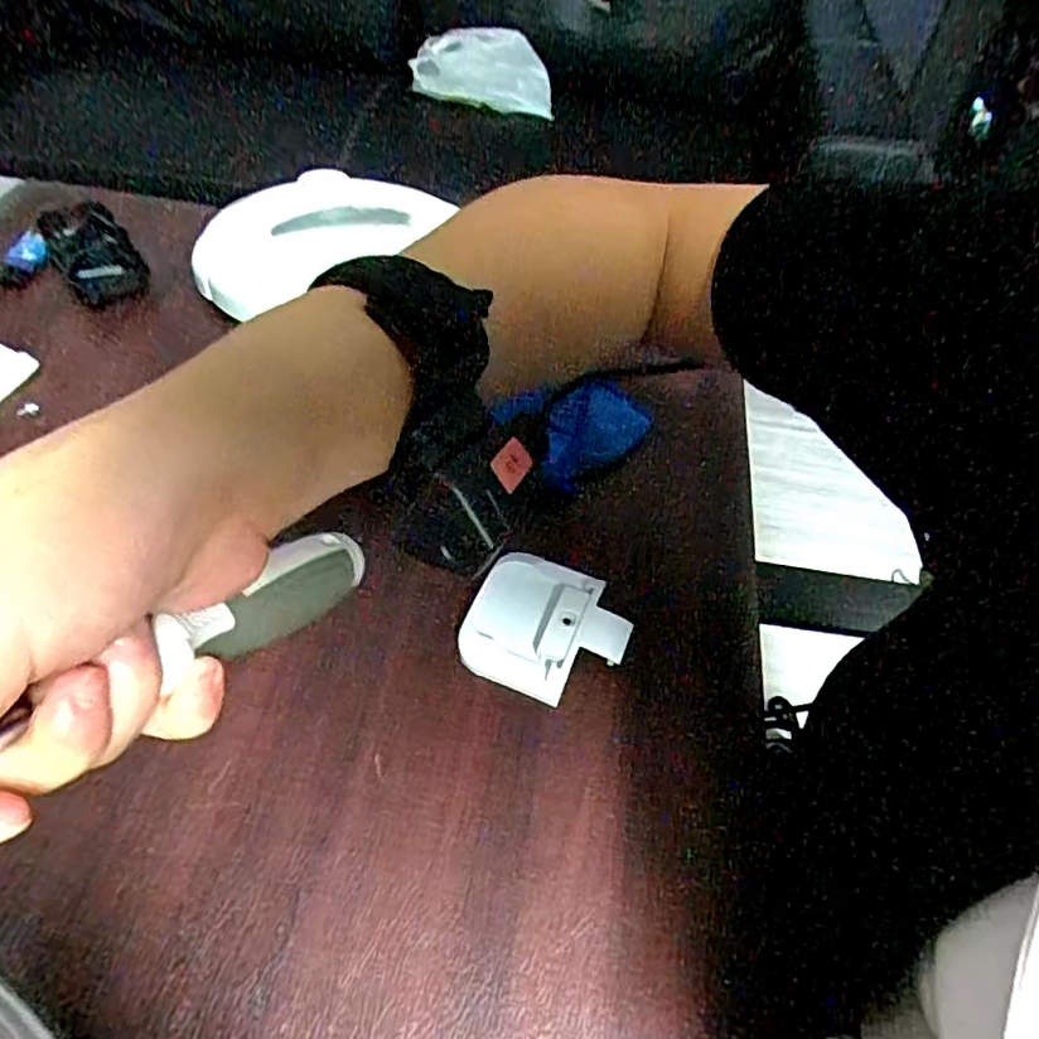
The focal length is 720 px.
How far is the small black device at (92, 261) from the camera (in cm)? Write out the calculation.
Edges: (64, 207), (122, 301)
Real span ~ 8.4 cm
Apparent span = sqrt((122 - 64)**2 + (301 - 207)**2) = 110 px
Distance from the camera = focal length * real span / apparent span = 720 * 8.4 / 110 = 55.0 cm
